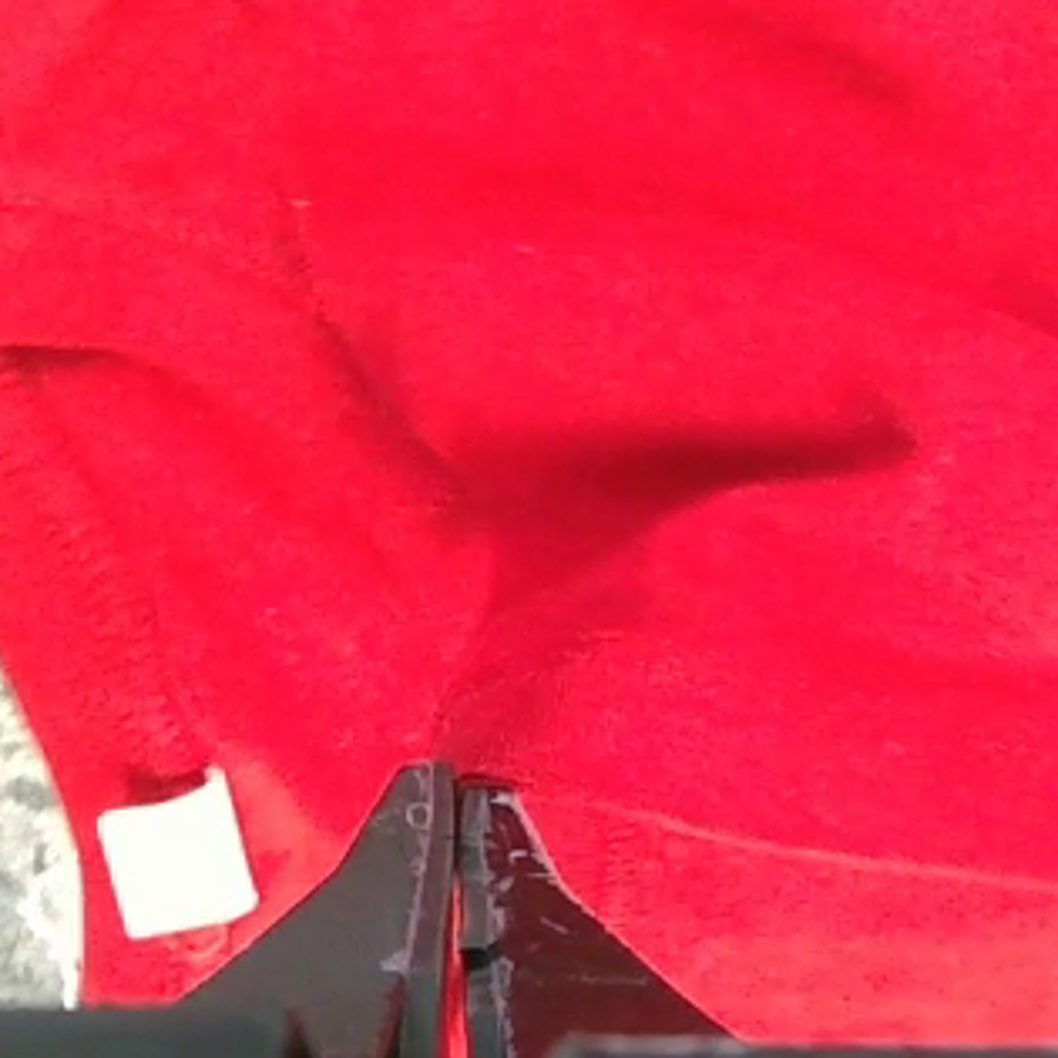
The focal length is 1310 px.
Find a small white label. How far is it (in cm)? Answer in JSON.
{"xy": [179, 861], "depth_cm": 20.9}
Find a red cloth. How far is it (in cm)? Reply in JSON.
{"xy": [844, 357], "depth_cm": 17.4}
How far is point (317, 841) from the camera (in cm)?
21.3
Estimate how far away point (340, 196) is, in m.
0.18
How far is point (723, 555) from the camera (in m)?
0.17
